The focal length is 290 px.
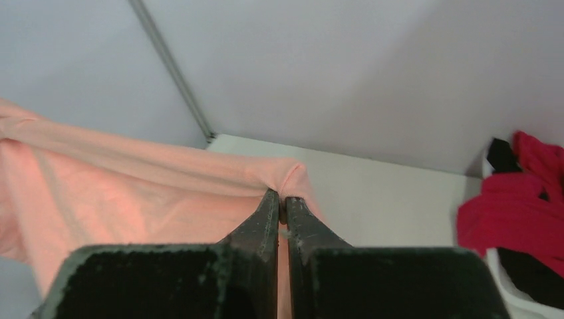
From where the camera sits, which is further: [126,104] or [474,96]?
[126,104]

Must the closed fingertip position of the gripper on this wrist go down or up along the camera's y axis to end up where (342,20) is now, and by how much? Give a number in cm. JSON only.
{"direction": "up", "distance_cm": 31.3}

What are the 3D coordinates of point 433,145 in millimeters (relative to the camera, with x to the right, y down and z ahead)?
(373, -37, 712)

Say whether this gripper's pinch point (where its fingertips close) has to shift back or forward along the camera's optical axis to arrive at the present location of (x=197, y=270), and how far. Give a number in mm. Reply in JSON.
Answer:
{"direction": "back", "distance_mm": 117}

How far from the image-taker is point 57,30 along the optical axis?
68.3 centimetres

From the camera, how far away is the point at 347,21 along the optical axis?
0.595m

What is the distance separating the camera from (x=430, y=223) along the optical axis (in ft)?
2.110

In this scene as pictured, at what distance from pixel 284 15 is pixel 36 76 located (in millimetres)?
597

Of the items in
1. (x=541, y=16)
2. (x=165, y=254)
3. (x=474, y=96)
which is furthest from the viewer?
(x=474, y=96)

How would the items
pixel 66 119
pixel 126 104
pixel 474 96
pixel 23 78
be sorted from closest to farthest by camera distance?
pixel 474 96
pixel 23 78
pixel 66 119
pixel 126 104

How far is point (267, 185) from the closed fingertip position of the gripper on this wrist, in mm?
10

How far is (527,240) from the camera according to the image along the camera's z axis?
46.9 cm

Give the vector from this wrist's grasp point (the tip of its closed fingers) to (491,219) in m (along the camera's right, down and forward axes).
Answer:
(0.361, 0.086, 0.344)

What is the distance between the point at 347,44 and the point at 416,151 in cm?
33.3

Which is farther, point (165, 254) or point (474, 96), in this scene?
point (474, 96)

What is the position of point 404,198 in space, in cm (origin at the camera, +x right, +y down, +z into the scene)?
(29.8, 9.3, 70.5)

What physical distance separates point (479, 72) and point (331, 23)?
0.310 meters

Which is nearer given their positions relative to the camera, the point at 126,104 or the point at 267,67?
the point at 267,67

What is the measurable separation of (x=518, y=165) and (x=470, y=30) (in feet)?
0.936

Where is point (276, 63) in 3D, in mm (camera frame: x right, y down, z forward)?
(-21, -258, 758)

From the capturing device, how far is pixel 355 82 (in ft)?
2.263

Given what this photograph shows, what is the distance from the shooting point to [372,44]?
60.6 centimetres

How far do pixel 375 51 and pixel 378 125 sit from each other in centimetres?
20.2

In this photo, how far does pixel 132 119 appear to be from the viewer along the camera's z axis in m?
0.887

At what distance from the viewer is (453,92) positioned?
59.8cm

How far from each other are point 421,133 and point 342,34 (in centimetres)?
30.7

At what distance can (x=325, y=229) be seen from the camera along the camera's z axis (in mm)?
90
